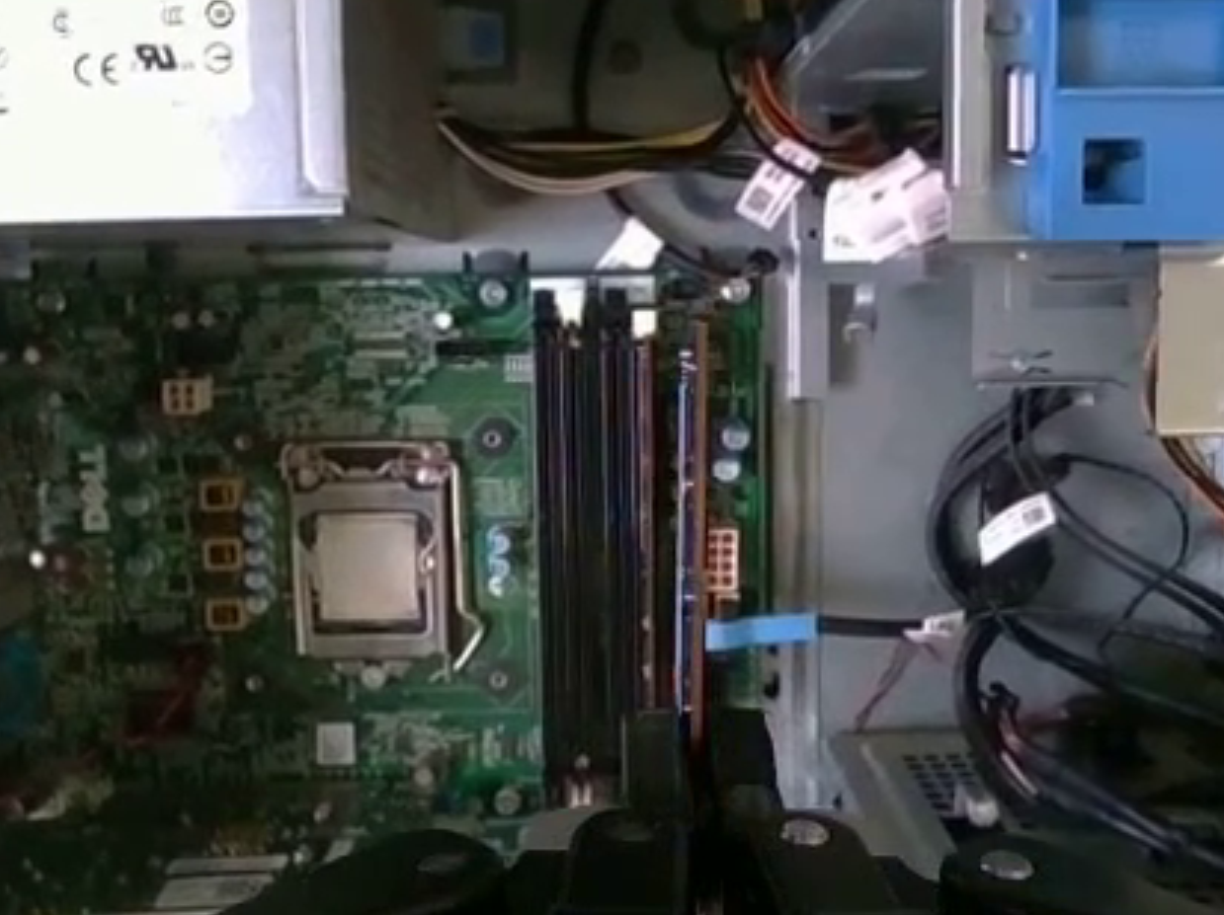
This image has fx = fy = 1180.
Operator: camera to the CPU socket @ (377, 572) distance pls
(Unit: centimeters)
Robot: Around 35.3 cm.
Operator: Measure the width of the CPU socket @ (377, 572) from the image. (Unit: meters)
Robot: It measures about 0.051 m.
